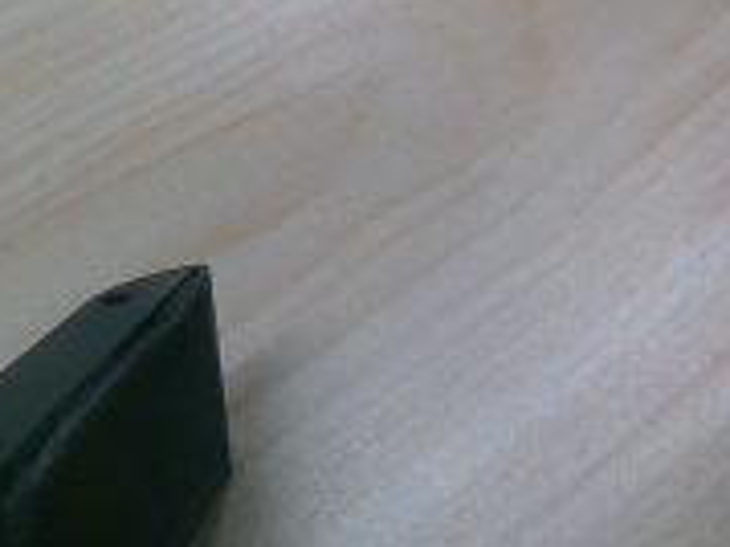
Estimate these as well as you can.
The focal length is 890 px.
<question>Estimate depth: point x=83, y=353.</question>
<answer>76 mm</answer>
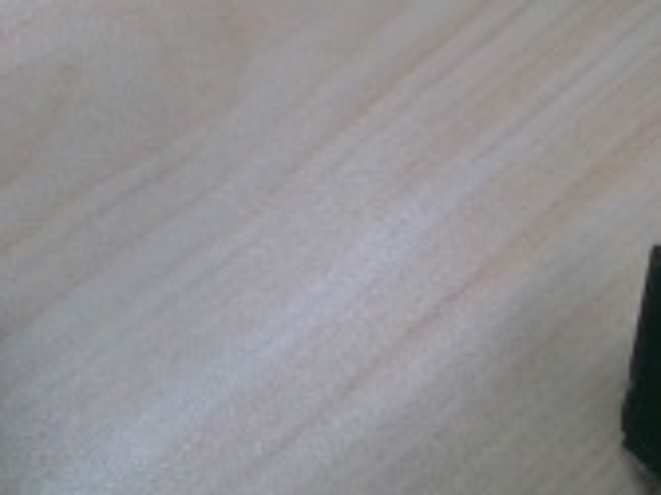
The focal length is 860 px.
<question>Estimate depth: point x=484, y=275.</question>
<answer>120 mm</answer>
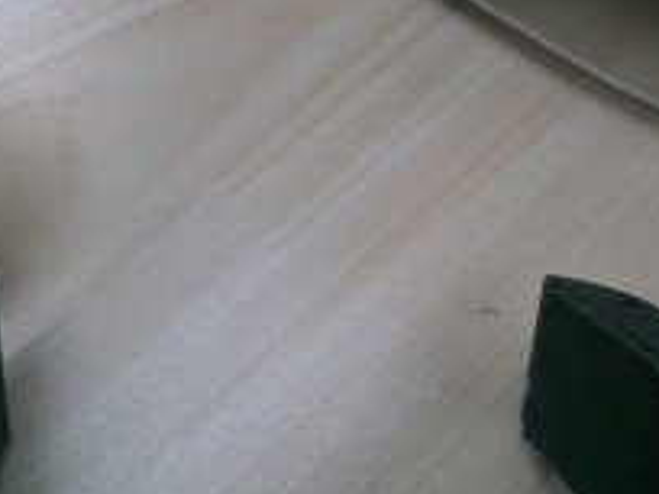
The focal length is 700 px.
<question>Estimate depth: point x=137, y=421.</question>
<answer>102 mm</answer>
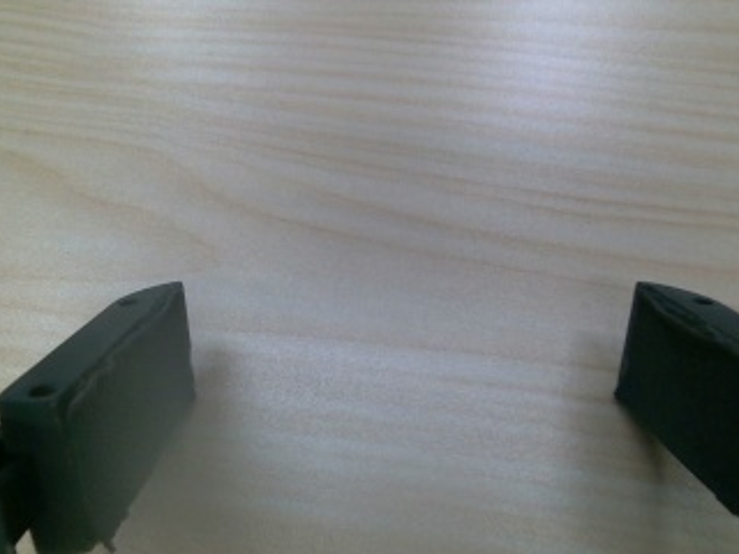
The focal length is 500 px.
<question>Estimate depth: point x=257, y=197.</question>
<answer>124 mm</answer>
